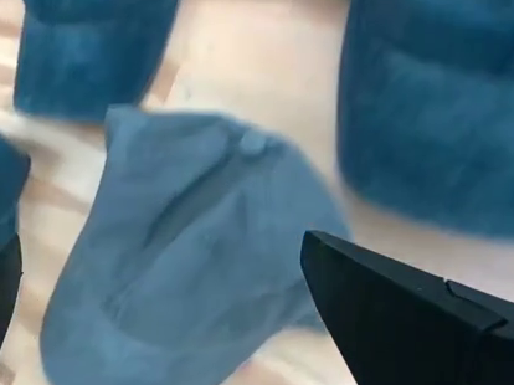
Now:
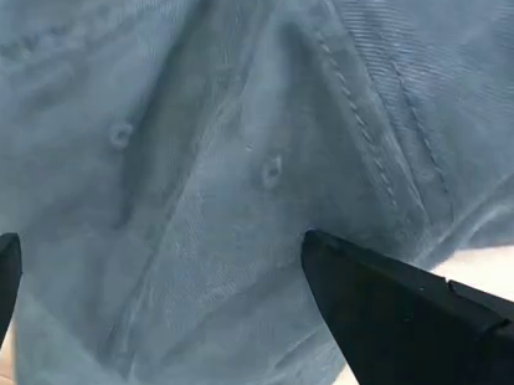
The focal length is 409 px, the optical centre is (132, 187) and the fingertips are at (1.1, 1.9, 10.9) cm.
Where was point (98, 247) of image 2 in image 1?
[126, 255]
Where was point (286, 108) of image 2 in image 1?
[228, 221]
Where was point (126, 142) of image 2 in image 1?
[166, 211]
